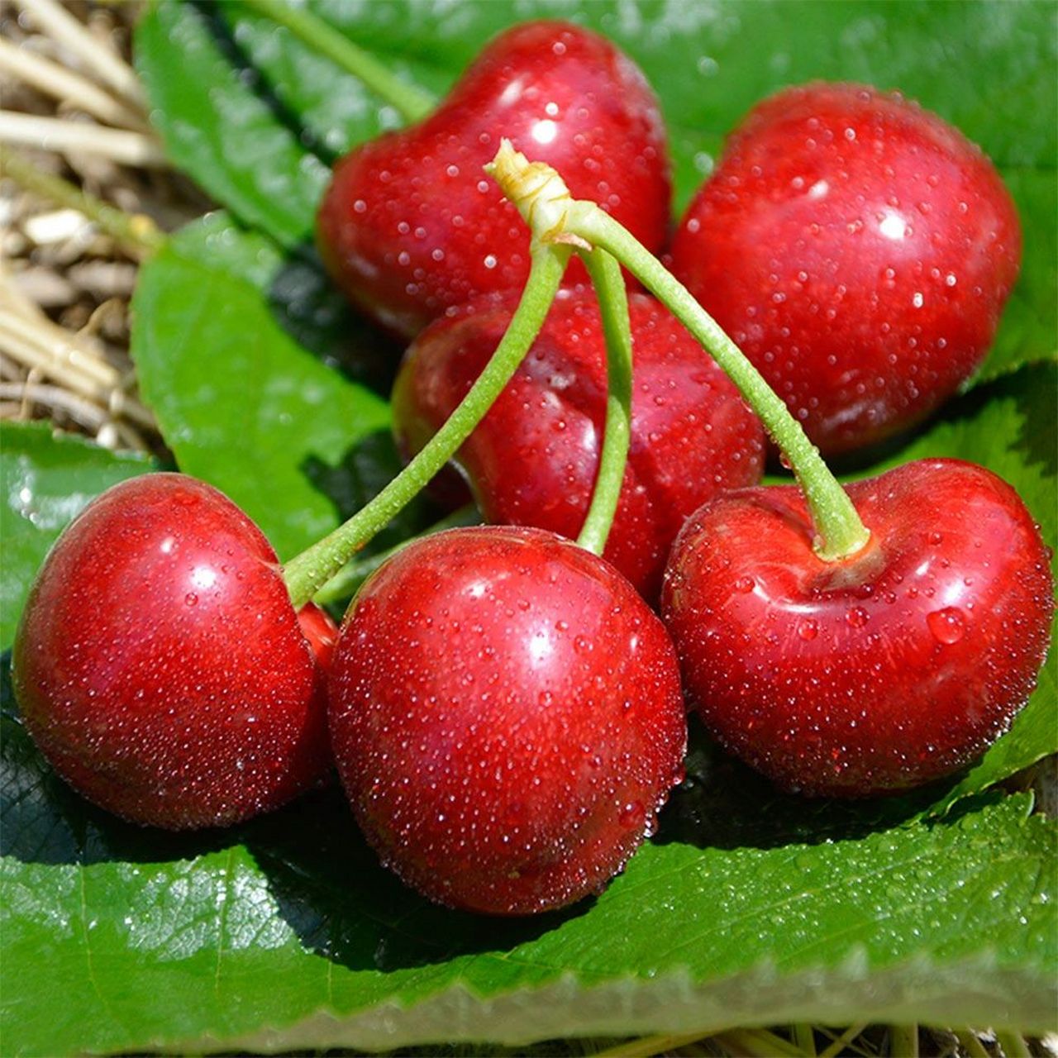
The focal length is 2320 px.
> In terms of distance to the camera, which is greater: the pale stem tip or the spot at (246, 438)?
The spot at (246, 438).
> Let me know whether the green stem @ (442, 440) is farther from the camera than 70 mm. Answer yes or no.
Yes.
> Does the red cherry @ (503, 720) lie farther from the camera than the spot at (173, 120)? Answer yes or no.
No.
